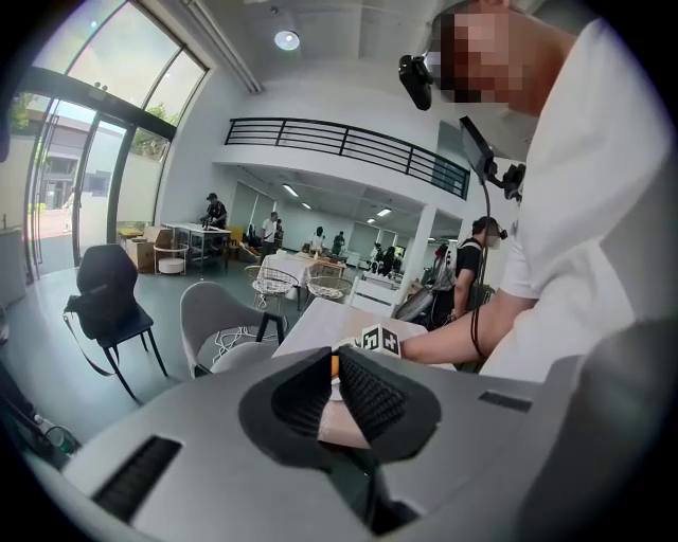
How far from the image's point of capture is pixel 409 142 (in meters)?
2.985

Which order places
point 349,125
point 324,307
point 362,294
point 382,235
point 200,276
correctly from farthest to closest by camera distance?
point 382,235 > point 349,125 > point 200,276 > point 362,294 > point 324,307

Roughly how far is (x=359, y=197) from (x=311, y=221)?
2.072 meters

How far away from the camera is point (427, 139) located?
2956 mm

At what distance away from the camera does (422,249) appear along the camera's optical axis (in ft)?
10.982

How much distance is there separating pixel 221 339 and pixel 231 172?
477.2 cm

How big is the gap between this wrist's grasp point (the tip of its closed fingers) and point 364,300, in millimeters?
1184

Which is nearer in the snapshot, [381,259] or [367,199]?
[381,259]

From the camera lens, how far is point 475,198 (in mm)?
2670

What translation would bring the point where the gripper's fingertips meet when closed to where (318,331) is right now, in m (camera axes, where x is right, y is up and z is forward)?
(-0.088, -0.191, 0.497)

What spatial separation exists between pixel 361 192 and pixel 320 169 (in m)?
1.396

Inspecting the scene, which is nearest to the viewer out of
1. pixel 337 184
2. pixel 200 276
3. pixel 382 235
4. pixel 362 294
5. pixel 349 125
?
pixel 362 294

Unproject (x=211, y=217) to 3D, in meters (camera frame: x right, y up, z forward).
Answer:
(-3.153, 1.316, 3.246)

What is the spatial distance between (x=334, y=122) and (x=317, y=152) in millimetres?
989

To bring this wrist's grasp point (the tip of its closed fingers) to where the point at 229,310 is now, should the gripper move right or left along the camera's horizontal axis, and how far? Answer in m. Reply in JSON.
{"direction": "left", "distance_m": 0.593}

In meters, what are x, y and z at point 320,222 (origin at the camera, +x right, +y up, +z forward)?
(-0.654, 1.738, 5.659)

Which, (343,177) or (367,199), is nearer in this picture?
(343,177)

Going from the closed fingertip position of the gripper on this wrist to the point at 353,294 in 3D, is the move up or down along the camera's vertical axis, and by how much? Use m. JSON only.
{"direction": "down", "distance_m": 0.145}

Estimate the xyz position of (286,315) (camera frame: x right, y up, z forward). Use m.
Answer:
(-0.708, -0.625, 2.080)

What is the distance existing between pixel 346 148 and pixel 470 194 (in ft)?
9.772

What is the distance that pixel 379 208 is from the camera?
477.8 centimetres

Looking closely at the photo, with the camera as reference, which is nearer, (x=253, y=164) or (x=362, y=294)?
(x=362, y=294)

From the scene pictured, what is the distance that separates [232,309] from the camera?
76.2cm

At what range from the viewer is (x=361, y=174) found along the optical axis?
9.846 ft

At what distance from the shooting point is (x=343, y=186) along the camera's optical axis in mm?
4014

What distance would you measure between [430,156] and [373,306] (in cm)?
398.3

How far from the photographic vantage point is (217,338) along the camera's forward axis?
1.227m
